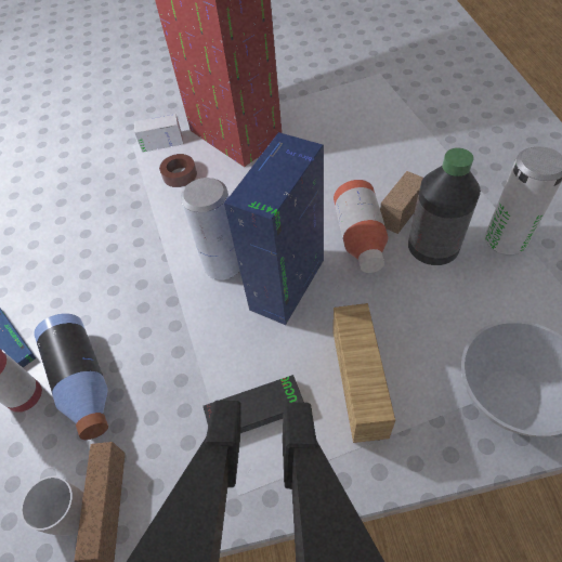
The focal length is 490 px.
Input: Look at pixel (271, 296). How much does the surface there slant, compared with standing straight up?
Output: 0°
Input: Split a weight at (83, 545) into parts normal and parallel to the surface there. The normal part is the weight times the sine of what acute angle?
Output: 90°
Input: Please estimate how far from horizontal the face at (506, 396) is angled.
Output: 0°
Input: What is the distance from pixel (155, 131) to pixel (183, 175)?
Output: 10 cm
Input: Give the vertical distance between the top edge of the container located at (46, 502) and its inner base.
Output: 5 cm
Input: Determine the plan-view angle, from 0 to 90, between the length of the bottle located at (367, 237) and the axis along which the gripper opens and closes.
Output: 83°
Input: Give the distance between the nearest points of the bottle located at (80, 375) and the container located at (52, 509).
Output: 4 cm
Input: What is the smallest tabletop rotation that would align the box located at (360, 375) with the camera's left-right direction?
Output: 84°
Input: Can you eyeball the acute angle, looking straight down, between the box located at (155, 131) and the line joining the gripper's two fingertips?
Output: 12°
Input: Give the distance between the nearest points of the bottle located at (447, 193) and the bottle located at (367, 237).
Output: 3 cm
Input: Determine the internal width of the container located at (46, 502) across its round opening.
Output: 4 cm
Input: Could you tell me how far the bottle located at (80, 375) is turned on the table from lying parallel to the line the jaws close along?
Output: 60°
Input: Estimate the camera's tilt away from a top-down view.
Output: 36°
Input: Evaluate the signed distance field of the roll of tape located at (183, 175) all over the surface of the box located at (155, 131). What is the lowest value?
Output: 4 cm
